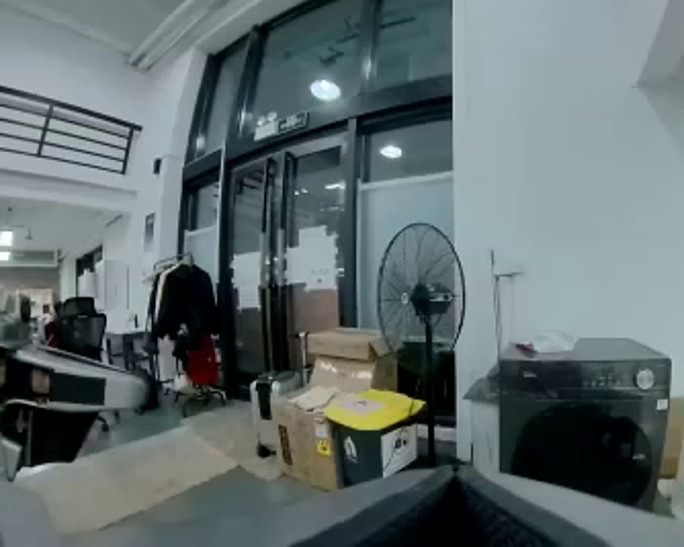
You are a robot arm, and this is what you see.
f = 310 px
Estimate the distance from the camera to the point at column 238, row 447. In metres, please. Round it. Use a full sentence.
The depth of the point at column 238, row 447 is 2.2 m.

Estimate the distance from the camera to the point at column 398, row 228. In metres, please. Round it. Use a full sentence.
The depth of the point at column 398, row 228 is 2.4 m.

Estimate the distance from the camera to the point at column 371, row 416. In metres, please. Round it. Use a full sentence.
The depth of the point at column 371, row 416 is 1.3 m.

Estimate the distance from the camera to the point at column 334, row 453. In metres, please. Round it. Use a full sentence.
The depth of the point at column 334, row 453 is 1.5 m.

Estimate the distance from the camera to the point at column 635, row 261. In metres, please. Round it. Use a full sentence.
The depth of the point at column 635, row 261 is 1.2 m.

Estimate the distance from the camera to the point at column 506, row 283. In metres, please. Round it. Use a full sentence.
The depth of the point at column 506, row 283 is 1.6 m.

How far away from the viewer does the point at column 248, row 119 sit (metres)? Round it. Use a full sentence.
Along the camera's viewing axis, the point at column 248, row 119 is 3.7 m out.

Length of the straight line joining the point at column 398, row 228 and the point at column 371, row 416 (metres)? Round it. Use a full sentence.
Between the point at column 398, row 228 and the point at column 371, row 416, the distance is 1.5 m.

